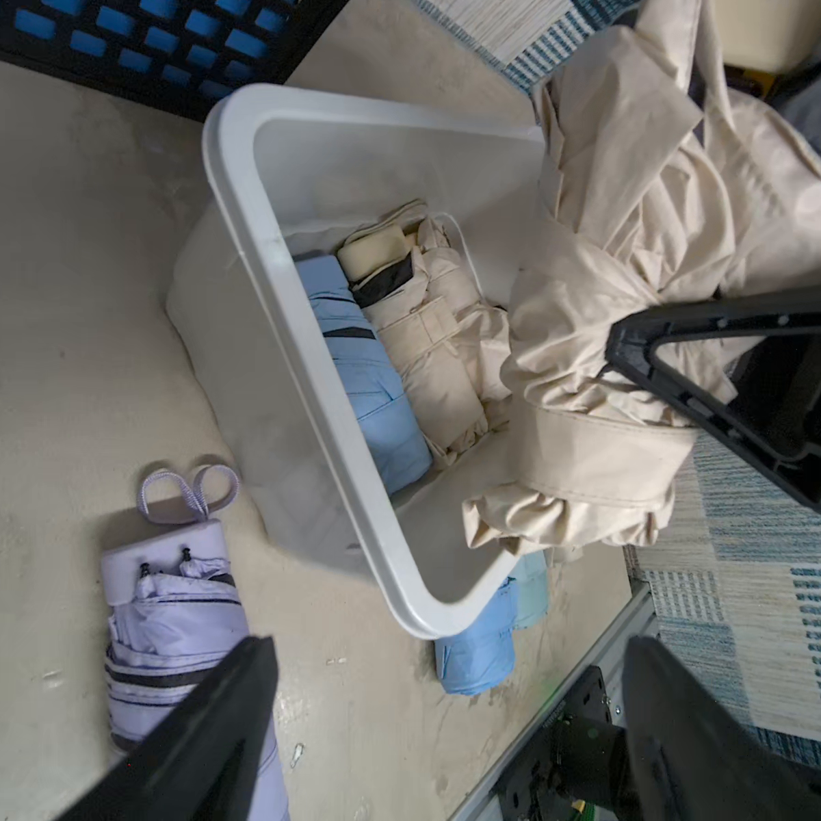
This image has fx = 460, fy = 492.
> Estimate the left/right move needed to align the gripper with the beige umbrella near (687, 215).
About 7.3 centimetres to the right.
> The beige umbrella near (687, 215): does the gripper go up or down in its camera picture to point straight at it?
Move up in the image.
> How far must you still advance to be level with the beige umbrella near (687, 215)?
About 8.9 centimetres.
